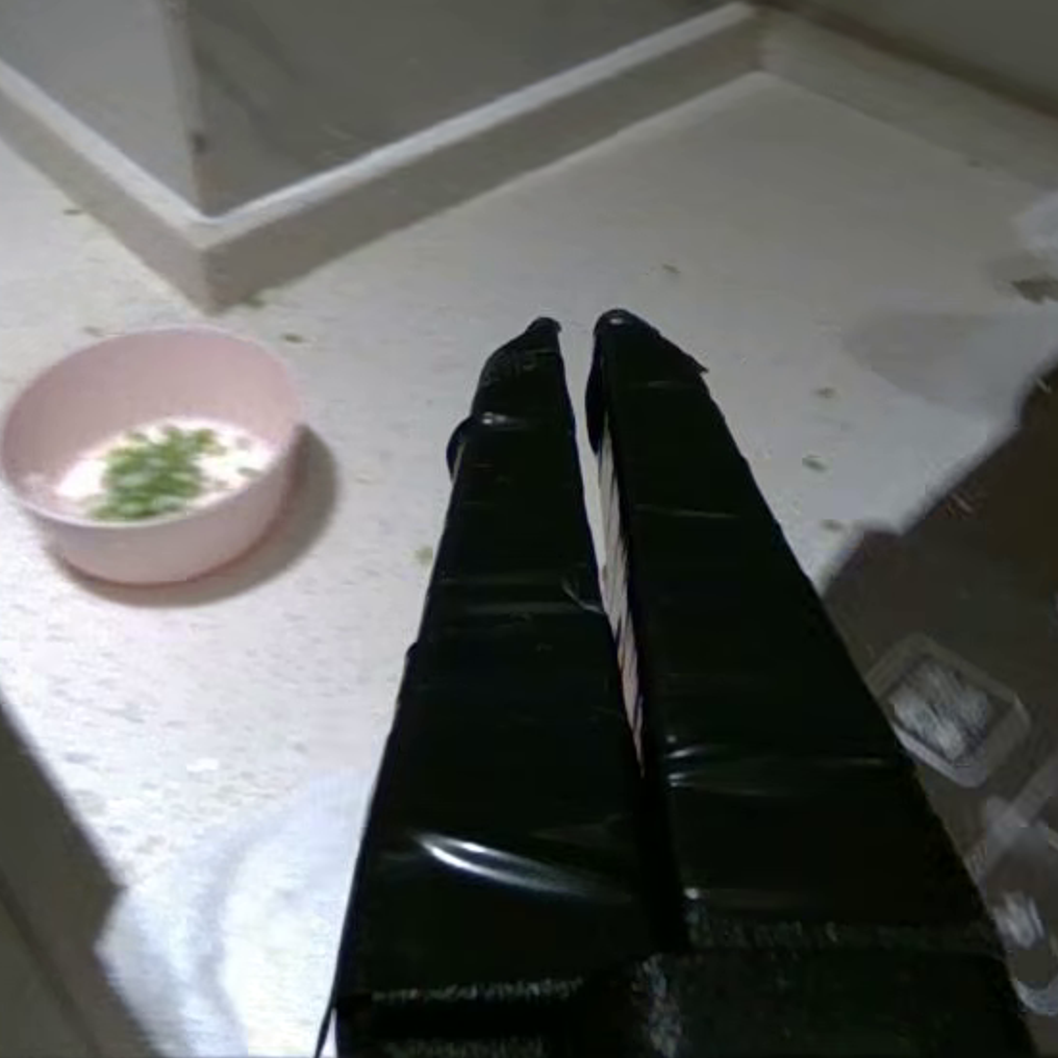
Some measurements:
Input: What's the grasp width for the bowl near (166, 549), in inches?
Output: It measures about 4.7 inches.
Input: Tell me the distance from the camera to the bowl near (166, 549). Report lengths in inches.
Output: 18.1 inches or so.
